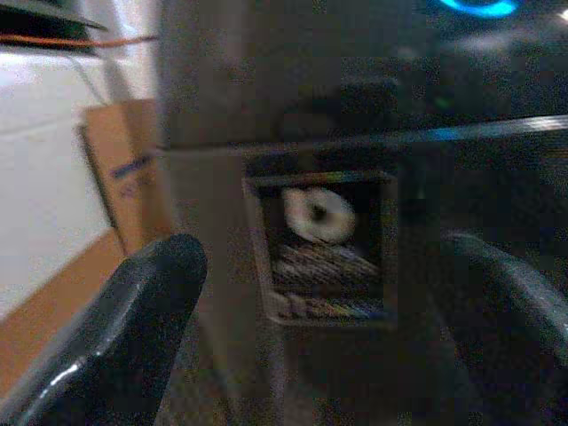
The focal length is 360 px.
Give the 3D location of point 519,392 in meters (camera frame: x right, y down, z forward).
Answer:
(0.042, 0.032, 0.065)

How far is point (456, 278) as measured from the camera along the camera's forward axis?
86 millimetres

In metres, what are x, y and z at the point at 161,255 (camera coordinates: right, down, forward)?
(-0.028, 0.009, 0.080)

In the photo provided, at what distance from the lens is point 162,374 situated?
7.5 centimetres

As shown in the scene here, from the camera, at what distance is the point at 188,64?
0.136 meters

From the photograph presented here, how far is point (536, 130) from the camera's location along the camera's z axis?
0.371 feet

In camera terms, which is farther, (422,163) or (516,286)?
(422,163)

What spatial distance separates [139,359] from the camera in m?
0.065

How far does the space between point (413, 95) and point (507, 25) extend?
0.104ft

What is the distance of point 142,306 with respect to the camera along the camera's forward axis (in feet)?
0.213

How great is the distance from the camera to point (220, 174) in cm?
14.5

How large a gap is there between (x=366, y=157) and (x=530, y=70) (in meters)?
0.054

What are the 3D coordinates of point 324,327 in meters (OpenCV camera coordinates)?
(0.016, 0.050, 0.158)

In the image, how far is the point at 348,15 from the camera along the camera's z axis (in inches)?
4.47

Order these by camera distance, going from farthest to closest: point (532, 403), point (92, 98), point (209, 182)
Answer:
point (92, 98), point (209, 182), point (532, 403)

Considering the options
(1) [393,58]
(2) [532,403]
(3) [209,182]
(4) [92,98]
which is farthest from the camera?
(4) [92,98]

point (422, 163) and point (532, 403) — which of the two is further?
point (422, 163)

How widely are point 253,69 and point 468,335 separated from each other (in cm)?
10.6

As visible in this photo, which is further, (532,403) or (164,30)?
(164,30)

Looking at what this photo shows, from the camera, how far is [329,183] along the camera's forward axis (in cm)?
13.1

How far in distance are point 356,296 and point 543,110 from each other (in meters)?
0.090

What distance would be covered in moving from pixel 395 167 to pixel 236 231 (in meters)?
0.068

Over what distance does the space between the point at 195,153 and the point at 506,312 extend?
0.120 metres
